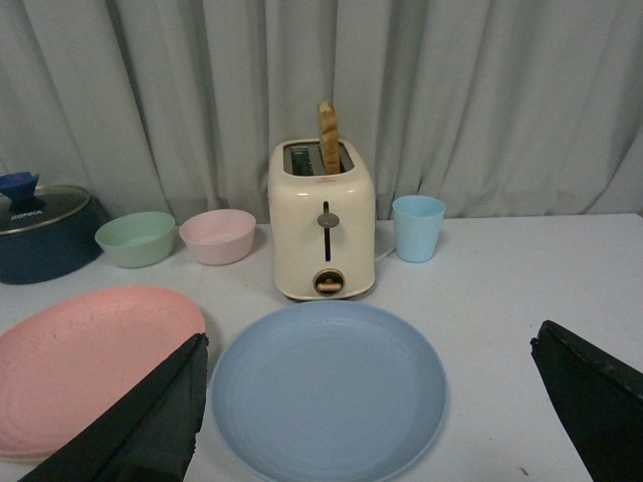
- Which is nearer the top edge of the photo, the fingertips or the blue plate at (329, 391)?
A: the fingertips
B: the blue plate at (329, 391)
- A
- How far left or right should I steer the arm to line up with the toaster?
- left: 0.8cm
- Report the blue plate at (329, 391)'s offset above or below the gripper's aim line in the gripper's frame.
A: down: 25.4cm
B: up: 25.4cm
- A
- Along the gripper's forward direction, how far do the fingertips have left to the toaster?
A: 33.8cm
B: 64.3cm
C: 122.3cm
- A
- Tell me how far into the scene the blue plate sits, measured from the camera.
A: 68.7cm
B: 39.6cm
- B
